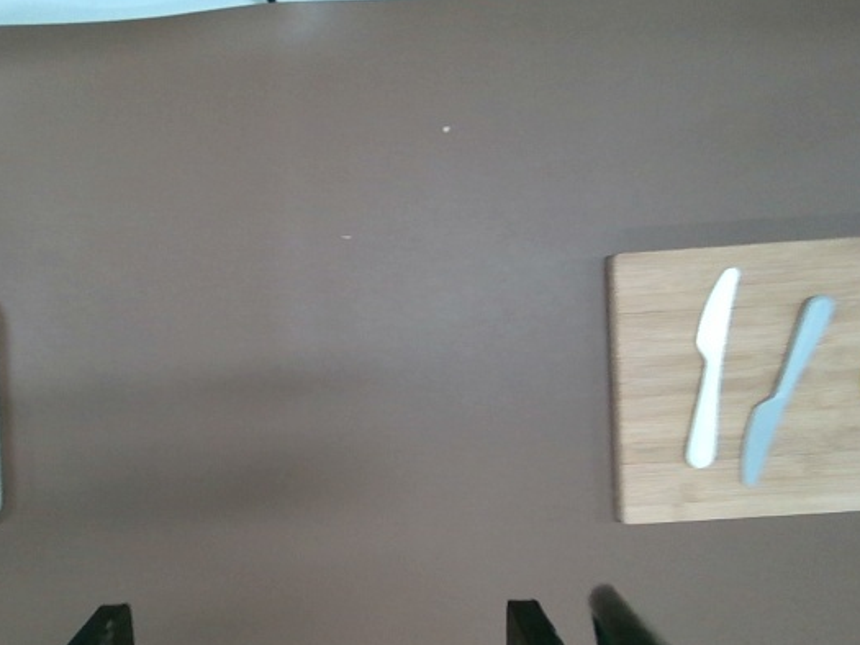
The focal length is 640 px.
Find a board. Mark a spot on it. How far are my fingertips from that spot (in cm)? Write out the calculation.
Where the fingertips would meet: at (319, 611), depth ≈ 16.4 cm
Board: at (824, 455), depth ≈ 55.4 cm
Forward = object depth - fingertip depth = 55.4 - 16.4 = 39.0 cm
Right of the fingertips ≈ 42.0 cm
Down from the fingertips ≈ 0.7 cm
Straight-line distance = sqrt(forward^2 + right^2 + down^2) = sqrt(39.0^2 + 42.0^2 + 0.7^2) = 57.3 cm
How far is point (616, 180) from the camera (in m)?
0.550
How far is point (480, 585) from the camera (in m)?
0.580
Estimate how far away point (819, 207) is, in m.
0.548
